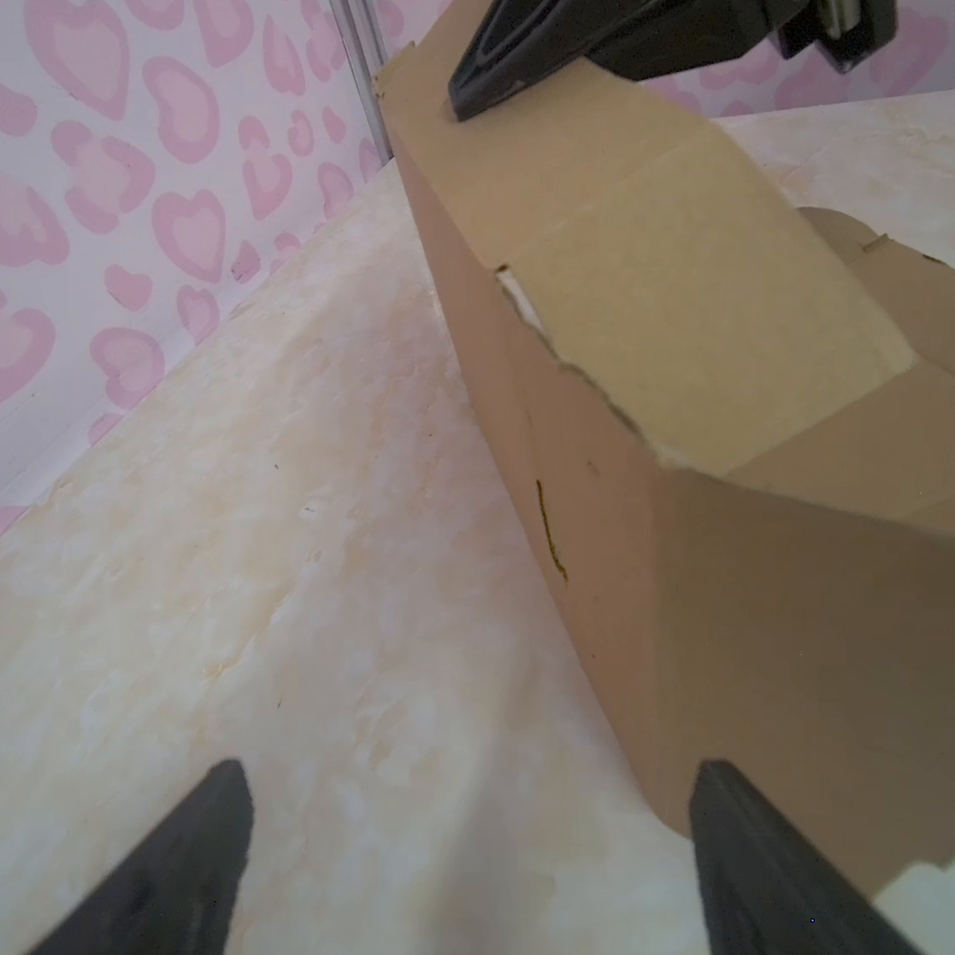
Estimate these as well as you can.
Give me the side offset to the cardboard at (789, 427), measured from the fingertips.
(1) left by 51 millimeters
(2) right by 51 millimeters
2
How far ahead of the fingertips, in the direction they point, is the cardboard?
20 millimeters
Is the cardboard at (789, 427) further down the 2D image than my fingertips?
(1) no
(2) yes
1
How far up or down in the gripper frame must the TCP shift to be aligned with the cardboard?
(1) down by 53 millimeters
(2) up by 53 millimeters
2
